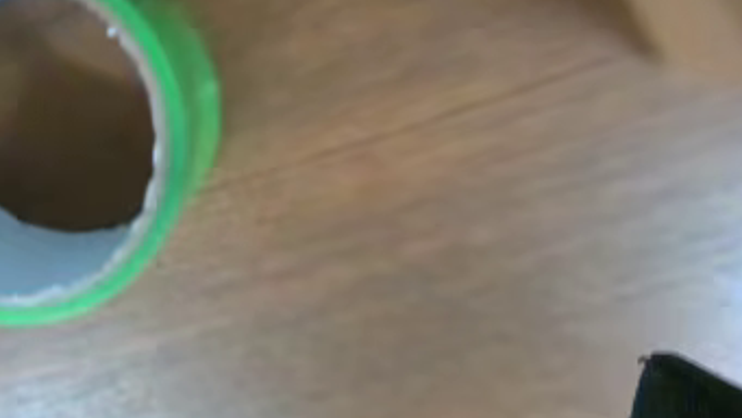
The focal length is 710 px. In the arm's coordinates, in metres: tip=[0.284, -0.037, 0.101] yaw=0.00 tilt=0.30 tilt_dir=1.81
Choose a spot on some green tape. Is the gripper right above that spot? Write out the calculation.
Green tape: pixel (162, 42)
Going straight down, the gripper lands at: (324, 195)
Error right in the image ≈ -0.036 m
Error up in the image ≈ 0.045 m
Image right, in the arm's axes = (cos(yaw), sin(yaw)) = (cos(0.00), sin(0.00)) = (1.000, 0.000)
Image up, in the arm's axes = (-sin(yaw), cos(yaw)) = (0.000, 1.000)
Move = error right × image right + error up × image up = -0.036 × (1.000, 0.000) + 0.045 × (0.000, 1.000) = (-0.036, 0.045) m
New position = tip + move = (0.284, -0.037) + (-0.036, 0.045) = (0.248, 0.008) m
Length of the move = √((-0.036)² + 0.045²) = 0.058 m
Lined up (within 0.02 m)? 0.058 ≥ 0.02, so no
